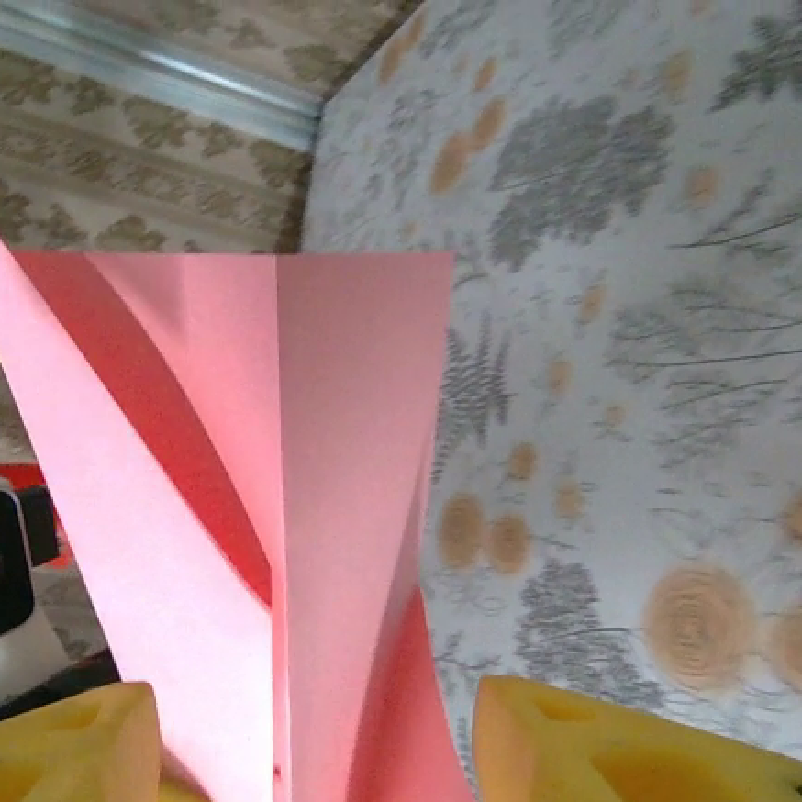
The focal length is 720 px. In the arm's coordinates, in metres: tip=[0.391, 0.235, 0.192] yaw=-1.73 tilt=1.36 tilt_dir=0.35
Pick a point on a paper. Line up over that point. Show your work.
Paper: at (226, 412)
Spot straight below the gripper: right of the image
Error right in the image ≈ -0.005 m
Error up in the image ≈ 0.048 m
Image right, in the arm's axes = (cos(yaw), sin(yaw)) = (cos(-1.73), sin(-1.73)) = (-0.159, -0.987)
Image up, in the arm's axes = (-sin(yaw), cos(yaw)) = (0.987, -0.159)
Move = error right × image right + error up × image up = -0.005 × (-0.159, -0.987) + 0.048 × (0.987, -0.159) = (0.048, -0.003) m
Target = tip + move = (0.391, 0.235) + (0.048, -0.003) = (0.439, 0.232) m
Length of the move = √(0.048² + (-0.003)²) = 0.048 m
Lined up already (within 0.02 m)? 0.048 ≥ 0.02, so no
